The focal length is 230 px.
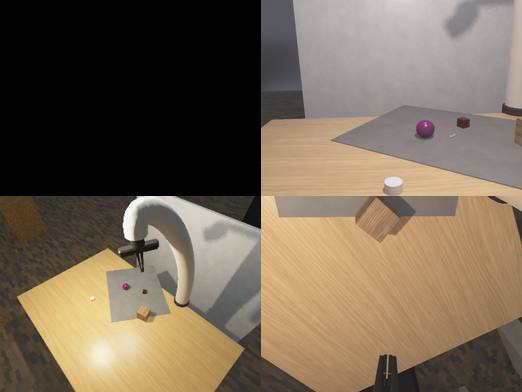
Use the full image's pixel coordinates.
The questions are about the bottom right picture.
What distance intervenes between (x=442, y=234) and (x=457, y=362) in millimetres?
1821

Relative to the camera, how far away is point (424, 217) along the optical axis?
46.4 centimetres

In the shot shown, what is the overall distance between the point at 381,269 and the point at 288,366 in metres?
0.415

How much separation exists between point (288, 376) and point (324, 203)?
1879 millimetres

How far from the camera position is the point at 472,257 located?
533 millimetres

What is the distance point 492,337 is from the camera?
1936 mm

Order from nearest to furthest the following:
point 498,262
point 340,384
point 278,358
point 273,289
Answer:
point 273,289
point 498,262
point 278,358
point 340,384

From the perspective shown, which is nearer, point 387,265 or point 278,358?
point 387,265

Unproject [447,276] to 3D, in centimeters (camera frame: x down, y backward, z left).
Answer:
(-4.1, -55.4, -13.4)

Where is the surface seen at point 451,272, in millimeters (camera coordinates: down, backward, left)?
(-51, -549, -143)

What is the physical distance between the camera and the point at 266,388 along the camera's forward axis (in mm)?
1966

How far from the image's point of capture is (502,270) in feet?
1.851

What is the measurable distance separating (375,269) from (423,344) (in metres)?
0.295

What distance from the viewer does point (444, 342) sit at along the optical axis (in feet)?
2.261

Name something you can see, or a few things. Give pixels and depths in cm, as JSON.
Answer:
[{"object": "cube", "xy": [377, 217], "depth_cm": 39.3}]

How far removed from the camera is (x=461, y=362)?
2083mm

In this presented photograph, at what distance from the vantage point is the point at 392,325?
2.044 feet

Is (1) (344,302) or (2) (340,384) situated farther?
(2) (340,384)
